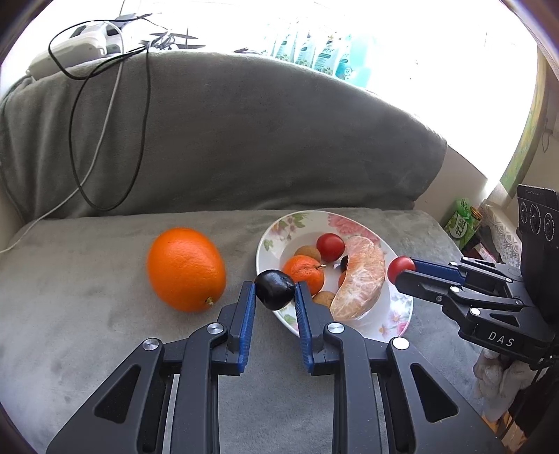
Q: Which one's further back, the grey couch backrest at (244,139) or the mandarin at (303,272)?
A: the grey couch backrest
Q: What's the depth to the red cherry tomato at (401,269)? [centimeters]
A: 14.4 centimeters
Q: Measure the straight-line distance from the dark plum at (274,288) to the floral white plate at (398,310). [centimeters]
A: 15.7 centimeters
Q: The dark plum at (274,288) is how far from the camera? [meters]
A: 0.114 meters
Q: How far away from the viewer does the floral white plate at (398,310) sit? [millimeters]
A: 187 millimeters
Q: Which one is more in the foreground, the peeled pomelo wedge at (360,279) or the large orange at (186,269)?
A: the large orange
